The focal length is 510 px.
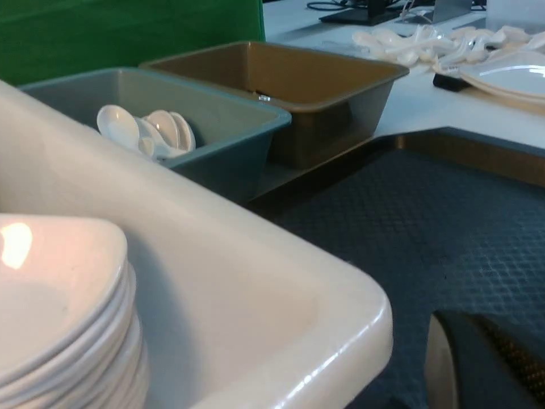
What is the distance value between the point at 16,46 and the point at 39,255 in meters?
0.432

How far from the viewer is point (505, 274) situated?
0.422 m

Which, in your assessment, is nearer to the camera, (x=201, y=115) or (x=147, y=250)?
(x=147, y=250)

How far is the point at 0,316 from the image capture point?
240 millimetres

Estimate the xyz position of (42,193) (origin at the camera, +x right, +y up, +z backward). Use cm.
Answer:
(-16.1, 0.7, -36.4)

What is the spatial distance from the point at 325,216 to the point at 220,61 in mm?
404

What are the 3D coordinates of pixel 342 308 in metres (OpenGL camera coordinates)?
(0.024, -0.035, -0.173)

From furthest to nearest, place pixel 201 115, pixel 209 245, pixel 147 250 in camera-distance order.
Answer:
pixel 201 115, pixel 147 250, pixel 209 245

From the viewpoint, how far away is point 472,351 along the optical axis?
0.095 m

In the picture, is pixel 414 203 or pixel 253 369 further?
pixel 414 203

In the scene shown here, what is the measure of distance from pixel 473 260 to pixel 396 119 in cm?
36.6

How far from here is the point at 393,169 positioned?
59.9cm

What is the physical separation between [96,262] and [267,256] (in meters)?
0.098

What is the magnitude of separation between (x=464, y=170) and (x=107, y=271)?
1.535 ft

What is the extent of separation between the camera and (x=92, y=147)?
1.002ft

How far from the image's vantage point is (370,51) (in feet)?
3.732

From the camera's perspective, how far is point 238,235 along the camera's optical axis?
0.711 ft

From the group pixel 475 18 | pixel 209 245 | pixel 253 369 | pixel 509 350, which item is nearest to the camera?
pixel 509 350

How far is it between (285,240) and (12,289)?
0.470 ft

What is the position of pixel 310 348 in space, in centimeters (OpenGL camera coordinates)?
(1.2, -4.5, -15.9)

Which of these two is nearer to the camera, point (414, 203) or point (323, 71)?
point (414, 203)

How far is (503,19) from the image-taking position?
4.140ft

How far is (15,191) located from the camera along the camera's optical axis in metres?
0.409
